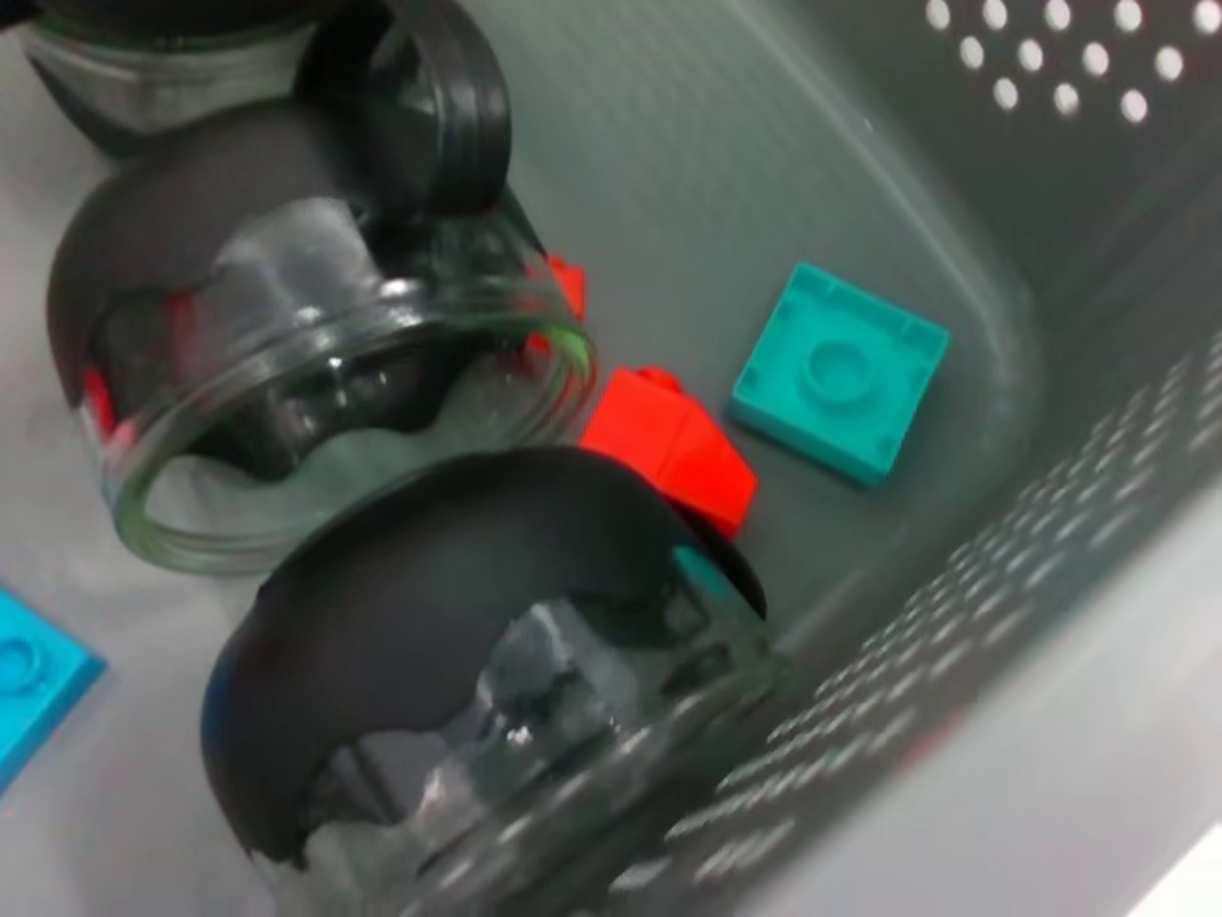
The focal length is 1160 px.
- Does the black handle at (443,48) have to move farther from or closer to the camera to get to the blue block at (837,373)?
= farther
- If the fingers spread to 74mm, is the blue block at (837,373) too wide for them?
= no
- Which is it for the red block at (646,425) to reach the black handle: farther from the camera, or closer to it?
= closer
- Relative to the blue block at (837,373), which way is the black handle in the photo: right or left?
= left
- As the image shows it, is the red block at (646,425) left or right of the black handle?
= right
